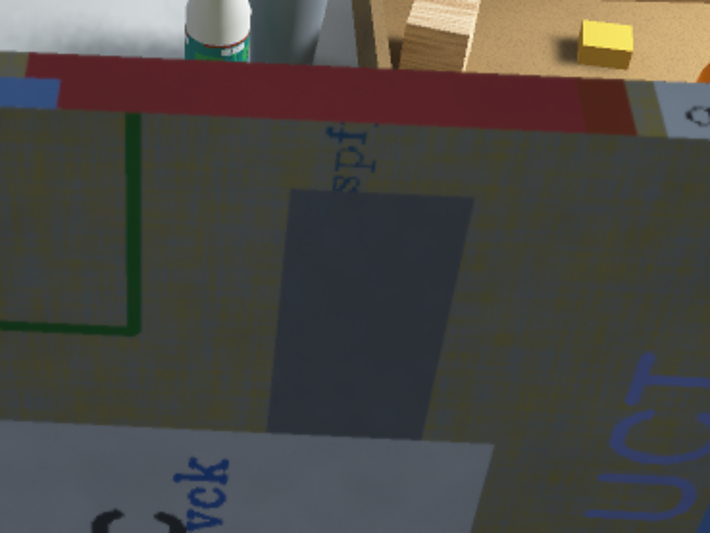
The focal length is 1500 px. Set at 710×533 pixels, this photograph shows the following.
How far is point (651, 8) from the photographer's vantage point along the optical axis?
1322mm

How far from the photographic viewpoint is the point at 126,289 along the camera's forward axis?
0.37 meters

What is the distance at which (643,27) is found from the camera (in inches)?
51.20

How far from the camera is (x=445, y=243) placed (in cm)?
35.9

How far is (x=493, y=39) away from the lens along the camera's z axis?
4.165 feet

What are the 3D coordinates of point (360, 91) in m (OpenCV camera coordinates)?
(0.001, -0.039, 0.340)

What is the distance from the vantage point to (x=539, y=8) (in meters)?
1.31

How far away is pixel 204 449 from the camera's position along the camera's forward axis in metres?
0.41

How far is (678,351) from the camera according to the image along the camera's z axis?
389 millimetres

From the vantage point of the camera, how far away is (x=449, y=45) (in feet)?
3.92
